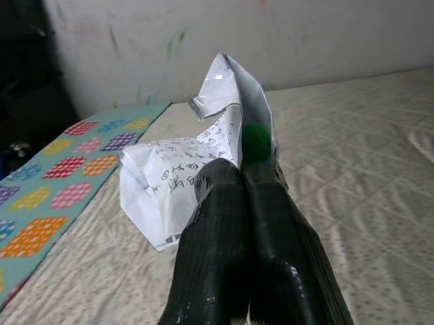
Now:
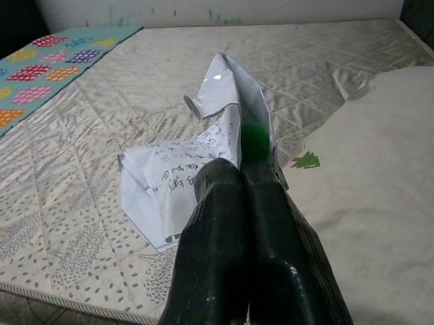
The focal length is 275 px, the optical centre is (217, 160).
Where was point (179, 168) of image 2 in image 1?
moved
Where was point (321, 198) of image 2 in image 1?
out of view
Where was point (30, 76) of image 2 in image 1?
[66, 172]
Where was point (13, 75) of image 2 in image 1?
[48, 172]
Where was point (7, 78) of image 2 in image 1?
[43, 176]
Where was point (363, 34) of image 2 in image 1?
[415, 86]
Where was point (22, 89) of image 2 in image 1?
[59, 188]
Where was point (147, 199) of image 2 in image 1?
moved
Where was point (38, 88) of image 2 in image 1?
[77, 186]
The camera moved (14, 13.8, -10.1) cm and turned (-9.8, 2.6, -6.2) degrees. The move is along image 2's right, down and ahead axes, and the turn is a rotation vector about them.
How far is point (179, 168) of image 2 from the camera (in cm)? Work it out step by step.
Match in image 1: it moved, so can't triangulate
Depth ≈ 12.7 cm
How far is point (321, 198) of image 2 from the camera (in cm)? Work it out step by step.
Match in image 1: out of view, so can't triangulate
Depth ≈ 32.5 cm
